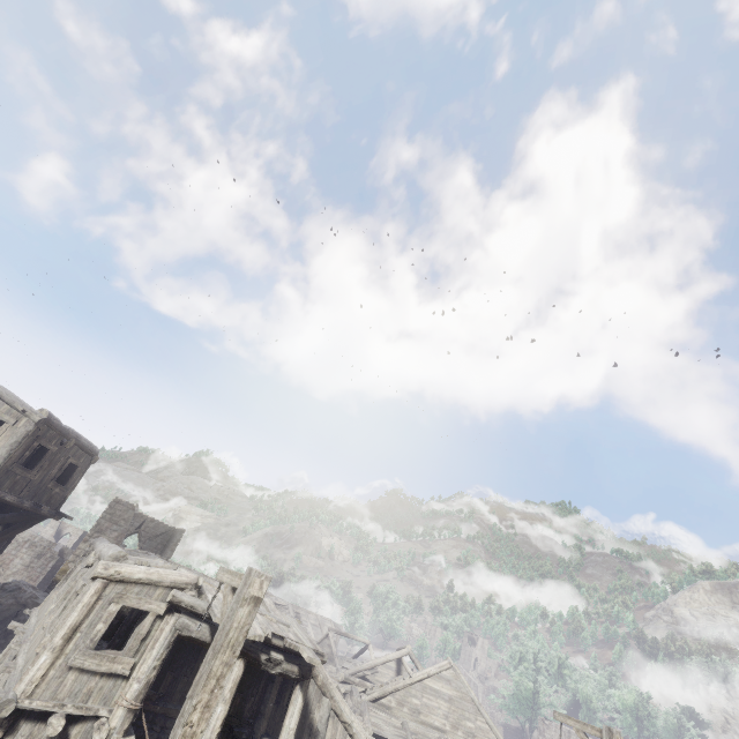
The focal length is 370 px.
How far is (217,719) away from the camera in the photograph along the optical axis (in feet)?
31.3

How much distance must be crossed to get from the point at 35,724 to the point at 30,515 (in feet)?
35.9

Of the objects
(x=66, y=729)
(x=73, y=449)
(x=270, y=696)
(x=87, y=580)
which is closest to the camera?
(x=66, y=729)

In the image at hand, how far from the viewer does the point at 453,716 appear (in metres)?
19.4

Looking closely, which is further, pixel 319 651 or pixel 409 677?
pixel 409 677

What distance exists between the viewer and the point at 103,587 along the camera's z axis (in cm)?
915

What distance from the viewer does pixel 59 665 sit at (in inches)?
328

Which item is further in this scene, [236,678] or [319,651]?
[319,651]

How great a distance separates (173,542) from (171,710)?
21792mm

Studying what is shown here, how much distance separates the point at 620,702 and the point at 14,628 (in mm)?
83554

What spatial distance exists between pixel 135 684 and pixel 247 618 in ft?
23.6

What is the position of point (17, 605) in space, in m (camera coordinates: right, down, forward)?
(-18.54, 12.45, 19.48)

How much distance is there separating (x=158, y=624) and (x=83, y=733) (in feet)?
7.29

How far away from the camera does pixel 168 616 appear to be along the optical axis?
9695 millimetres

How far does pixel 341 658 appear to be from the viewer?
3634cm

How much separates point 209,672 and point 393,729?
19.3m

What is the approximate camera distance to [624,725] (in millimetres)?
57969

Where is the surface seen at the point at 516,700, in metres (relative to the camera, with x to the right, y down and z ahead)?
(21.37, 48.01, 53.62)

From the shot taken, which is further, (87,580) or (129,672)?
(87,580)

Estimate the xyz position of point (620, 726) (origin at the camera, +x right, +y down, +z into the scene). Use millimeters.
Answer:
(39273, 55885, 57781)

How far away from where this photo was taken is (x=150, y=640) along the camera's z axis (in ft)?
31.0

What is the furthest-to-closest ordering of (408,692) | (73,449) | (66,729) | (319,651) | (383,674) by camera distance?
(383,674), (408,692), (73,449), (319,651), (66,729)

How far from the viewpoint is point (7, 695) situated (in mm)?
7637
